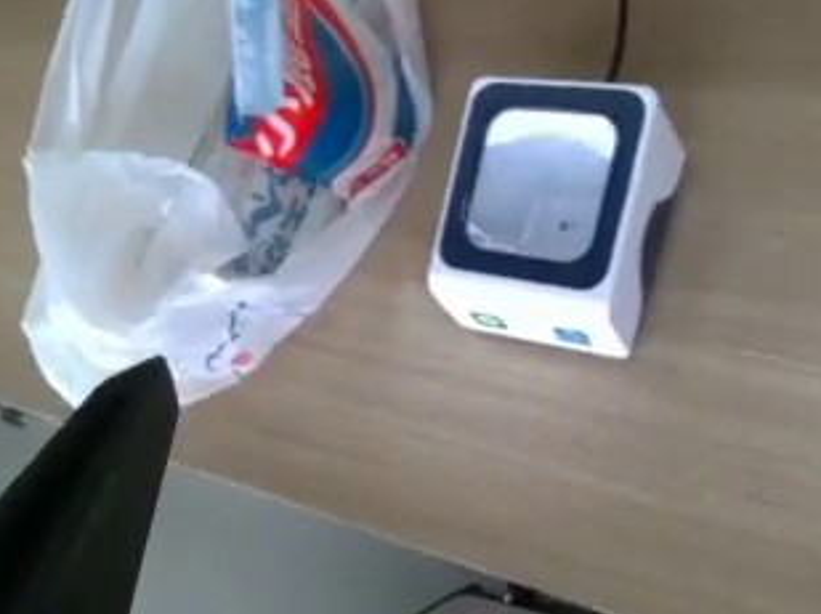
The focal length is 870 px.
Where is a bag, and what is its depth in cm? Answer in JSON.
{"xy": [211, 205], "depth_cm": 48.4}
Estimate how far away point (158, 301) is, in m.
0.449
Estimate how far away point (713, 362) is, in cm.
40.9
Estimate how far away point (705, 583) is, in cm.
38.9
